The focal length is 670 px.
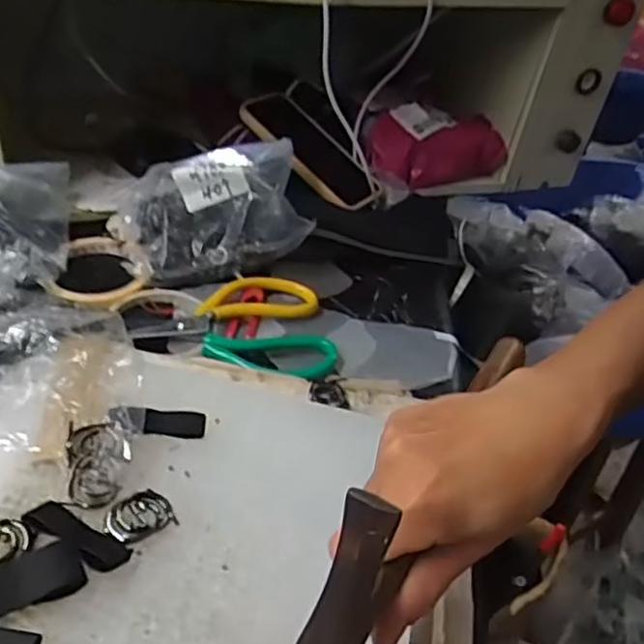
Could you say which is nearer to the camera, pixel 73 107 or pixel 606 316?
pixel 606 316

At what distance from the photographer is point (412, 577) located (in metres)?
0.269

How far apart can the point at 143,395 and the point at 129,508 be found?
79 millimetres

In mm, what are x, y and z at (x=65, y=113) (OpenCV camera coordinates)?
(-304, -246, 790)

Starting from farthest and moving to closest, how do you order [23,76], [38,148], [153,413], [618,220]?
[618,220]
[23,76]
[38,148]
[153,413]

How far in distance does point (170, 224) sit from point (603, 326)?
38.4 cm

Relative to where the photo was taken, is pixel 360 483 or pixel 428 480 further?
pixel 360 483

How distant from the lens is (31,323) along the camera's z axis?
0.371 metres

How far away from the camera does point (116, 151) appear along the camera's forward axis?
69.6cm

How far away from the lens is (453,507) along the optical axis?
26.2 cm

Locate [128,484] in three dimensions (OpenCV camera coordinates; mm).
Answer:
(-106, 89, 366)

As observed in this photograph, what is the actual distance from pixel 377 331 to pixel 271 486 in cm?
22.7

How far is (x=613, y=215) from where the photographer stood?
110.1 centimetres

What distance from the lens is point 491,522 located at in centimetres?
26.8

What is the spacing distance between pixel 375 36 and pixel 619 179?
571 millimetres

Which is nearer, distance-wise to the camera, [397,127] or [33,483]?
[33,483]

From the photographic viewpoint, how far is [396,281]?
632mm

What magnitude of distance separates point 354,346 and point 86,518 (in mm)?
263

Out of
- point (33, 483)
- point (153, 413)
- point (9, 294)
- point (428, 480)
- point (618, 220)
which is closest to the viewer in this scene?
point (428, 480)

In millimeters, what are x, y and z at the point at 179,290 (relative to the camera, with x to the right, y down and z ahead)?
(-122, -27, 570)

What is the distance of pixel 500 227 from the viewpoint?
1.003 metres

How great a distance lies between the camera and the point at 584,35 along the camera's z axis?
704 mm

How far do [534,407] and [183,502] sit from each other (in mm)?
194
